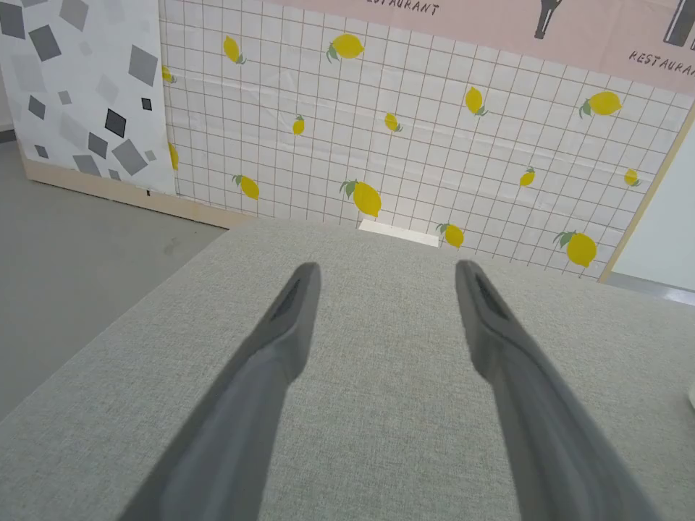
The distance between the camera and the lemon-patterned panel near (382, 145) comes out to 90 centimeters.
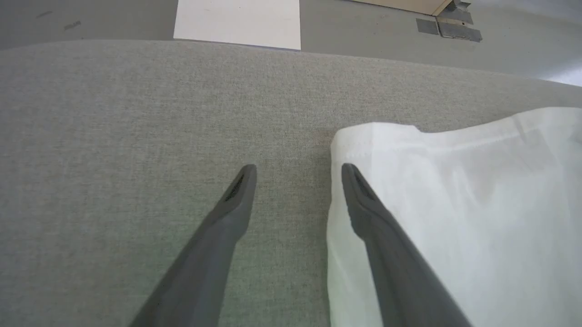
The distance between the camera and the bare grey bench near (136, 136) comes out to 13 centimeters.
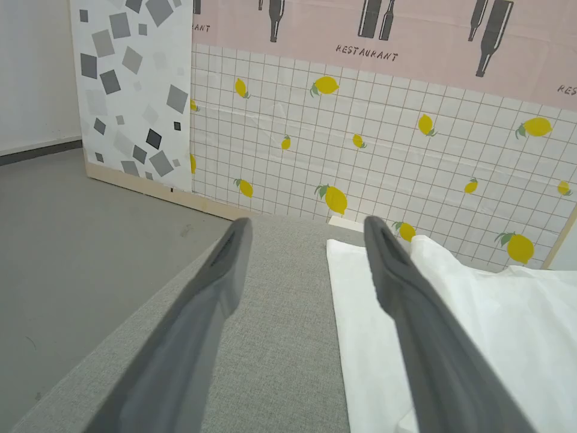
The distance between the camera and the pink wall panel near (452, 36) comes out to 75 centimeters.
